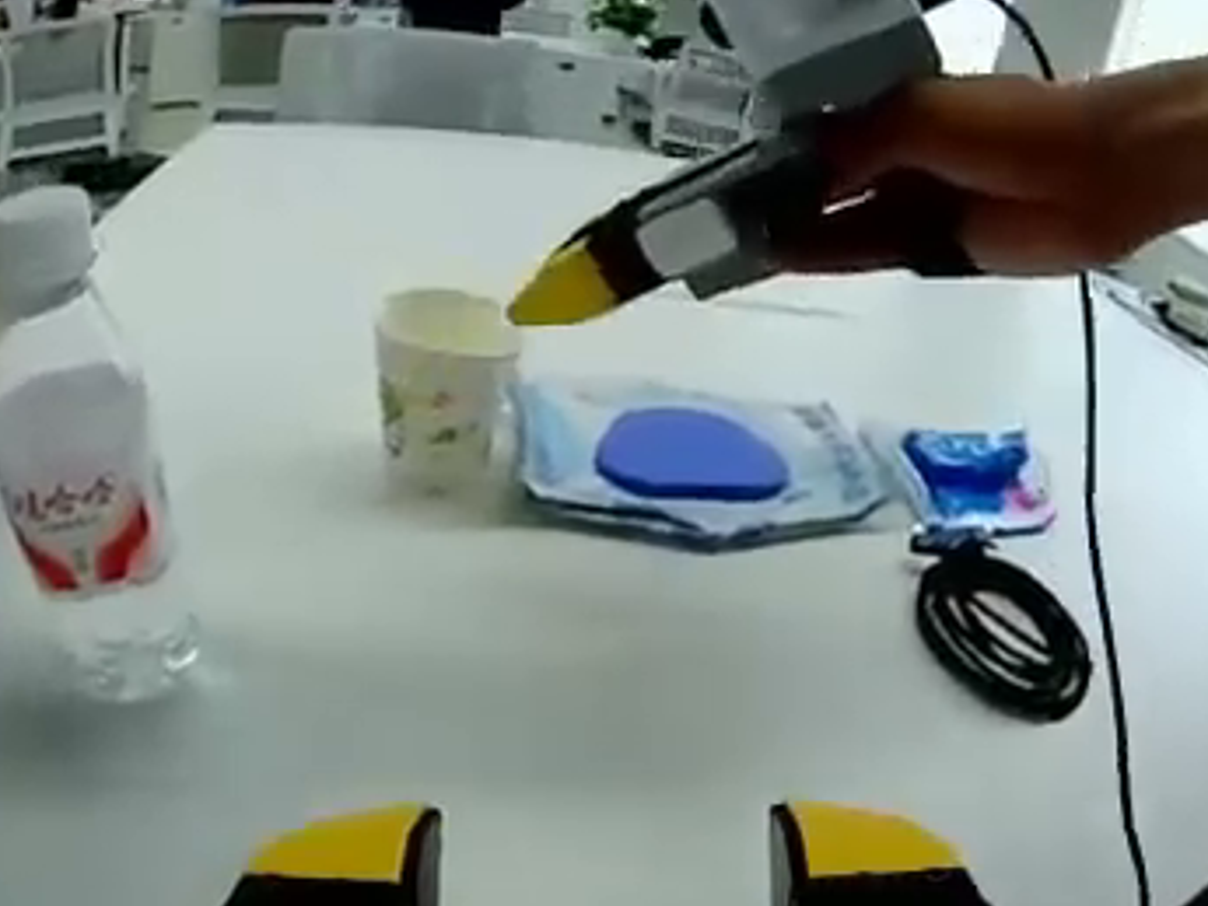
(1) the paper cup at (449,344) how wide
Answer in centimeters. Digits only.
Solution: 5.7
(2) Between the bottle and the paper cup at (449,344), which is at greater depth?
Solution: paper cup
(3) How far is the blue disc from me, looking through this camera (centimeters)? Digits only.
Solution: 39.8
(4) How long is the paper cup at (449,344) physically (centimeters)? Digits only.
Solution: 9.6
(5) Give the 3D distance separating the bottle at (68,432) and the paper cup at (449,344). Answer in centimeters. Digits only.
Solution: 19.5
